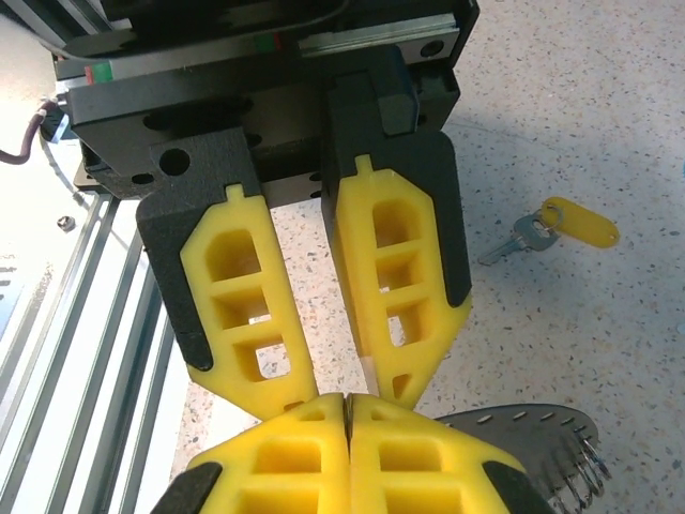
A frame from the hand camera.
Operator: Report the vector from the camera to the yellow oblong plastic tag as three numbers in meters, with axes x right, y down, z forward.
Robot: 0.144, -0.027, 0.266
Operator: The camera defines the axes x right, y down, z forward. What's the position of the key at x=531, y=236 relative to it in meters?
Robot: 0.119, -0.016, 0.266
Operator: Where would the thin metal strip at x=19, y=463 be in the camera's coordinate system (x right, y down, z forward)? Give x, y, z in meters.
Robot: -0.182, 0.113, 0.233
